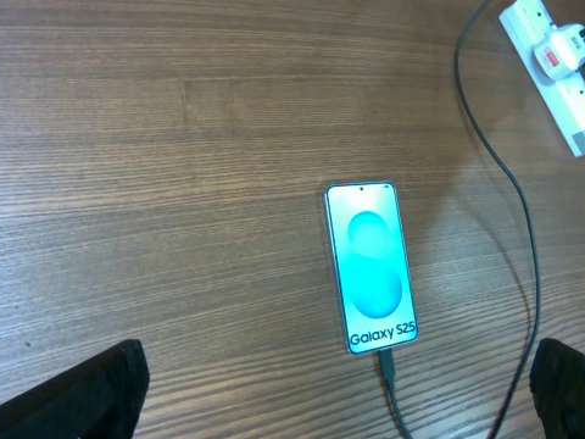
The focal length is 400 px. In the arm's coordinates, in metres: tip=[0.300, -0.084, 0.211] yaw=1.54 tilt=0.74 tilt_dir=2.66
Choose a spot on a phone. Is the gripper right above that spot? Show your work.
Phone: pixel (363, 217)
Where the gripper would land: (228, 317)
Offset right in the picture: about 0.110 m
Offset up in the picture: about 0.086 m
Picture right, in the arm's axes = (cos(yaw), sin(yaw)) = (cos(1.54), sin(1.54)) = (0.031, 1.000)
Picture up, in the arm's axes = (-sin(yaw), cos(yaw)) = (-1.000, 0.031)
Move = offset right * picture right + offset up * picture up = 0.110 * (0.031, 1.000) + 0.086 * (-1.000, 0.031) = (-0.083, 0.113) m
Goal = tip + move = (0.300, -0.084) + (-0.083, 0.113) = (0.217, 0.029) m
Distance to move = sqrt((-0.083)^2 + 0.113^2) = 0.140 m
Lined up (within 0.02 m)? 0.140 >= 0.02, so no
